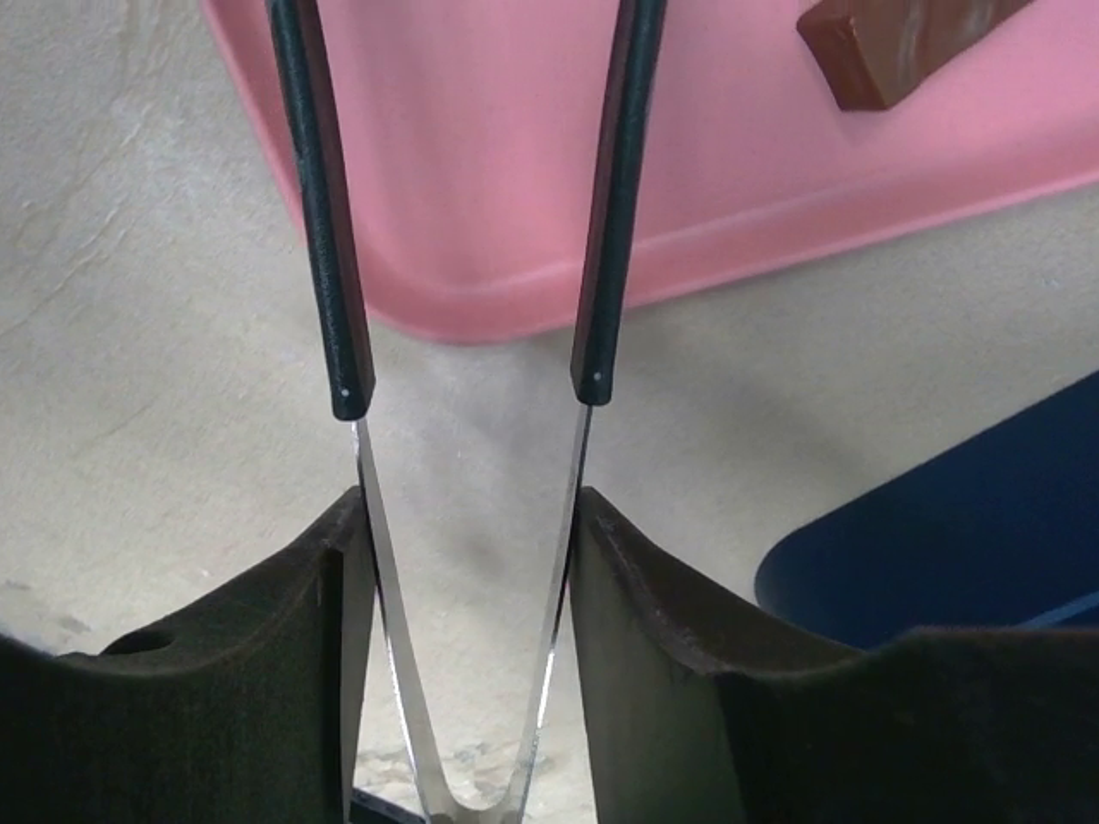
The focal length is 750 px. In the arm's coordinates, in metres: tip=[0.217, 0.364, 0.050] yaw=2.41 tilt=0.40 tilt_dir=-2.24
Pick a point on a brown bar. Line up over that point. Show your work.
Brown bar: pixel (883, 42)
Where the gripper would land: (478, 413)
Gap right in the picture ≈ 0.070 m
Gap up in the picture ≈ 0.082 m
Picture right, in the arm's axes = (cos(yaw), sin(yaw)) = (cos(2.41), sin(2.41)) = (-0.744, 0.668)
Picture up, in the arm's axes = (-sin(yaw), cos(yaw)) = (-0.668, -0.744)
Move = gap right × picture right + gap up × picture up = 0.070 × (-0.744, 0.668) + 0.082 × (-0.668, -0.744) = (-0.107, -0.014) m
Goal = tip + move = (0.217, 0.364) + (-0.107, -0.014) = (0.110, 0.350) m
Length of the move = √((-0.107)² + (-0.014)²) = 0.108 m
Lined up already (within 0.02 m)? 0.108 ≥ 0.02, so no
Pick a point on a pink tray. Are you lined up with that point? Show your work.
Pink tray: pixel (787, 181)
Where the gripper would land: (478, 413)
Gap right in the picture ≈ 0.063 m
Gap up in the picture ≈ 0.056 m
Picture right, in the arm's axes = (cos(yaw), sin(yaw)) = (cos(2.41), sin(2.41)) = (-0.744, 0.668)
Picture up, in the arm's axes = (-sin(yaw), cos(yaw)) = (-0.668, -0.744)
Move = gap right × picture right + gap up × picture up = 0.063 × (-0.744, 0.668) + 0.056 × (-0.668, -0.744) = (-0.084, 0.000) m
Goal = tip + move = (0.217, 0.364) + (-0.084, 0.000) = (0.133, 0.364) m
Length of the move = √((-0.084)² + 0.000²) = 0.084 m
Lined up (within 0.02 m)? 0.084 ≥ 0.02, so no
